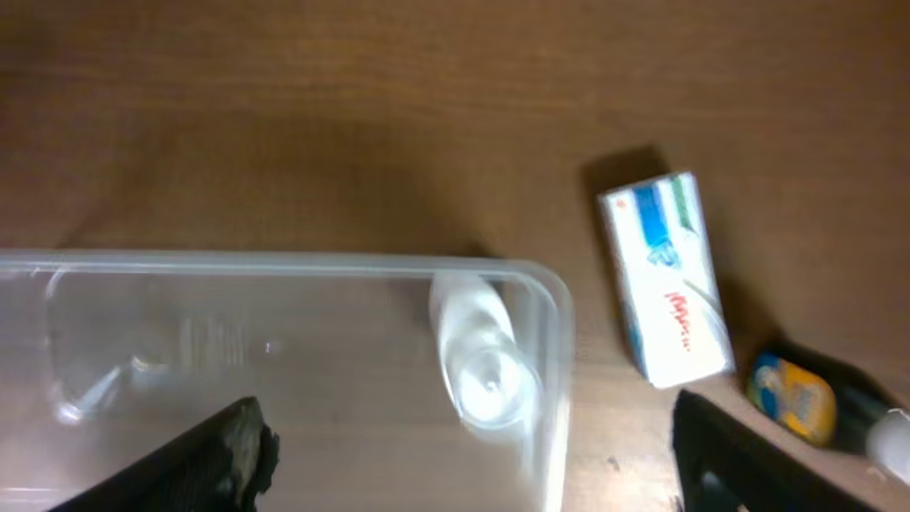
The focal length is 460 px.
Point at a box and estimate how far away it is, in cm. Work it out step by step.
Location: (651, 211)
Endpoints: (645, 183), (687, 382)
Span in the image = √((687 − 645)² + (382 − 183)²) = 203 px
Actual span ≈ 12.5 cm
Depth = focal length × actual span ÷ span in the image = 460 × 12.5 ÷ 203 = 28.3 cm
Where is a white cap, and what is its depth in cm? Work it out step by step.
Location: (883, 445)
Endpoints: (887, 413), (887, 470)
Span in the image = 470 − 413 = 57 px
Actual span ≈ 2.6 cm
Depth = focal length × actual span ÷ span in the image = 460 × 2.6 ÷ 57 = 21.0 cm
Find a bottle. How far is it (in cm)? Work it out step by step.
Location: (811, 391)
Endpoints: (820, 447), (856, 368)
Span in the image = √((856 − 820)² + (447 − 368)²) = 87 px
Actual span ≈ 4.8 cm
Depth = focal length × actual span ÷ span in the image = 460 × 4.8 ÷ 87 = 25.4 cm
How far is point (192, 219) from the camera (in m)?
0.286
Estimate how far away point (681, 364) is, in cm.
28.0
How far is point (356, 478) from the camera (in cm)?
30.9
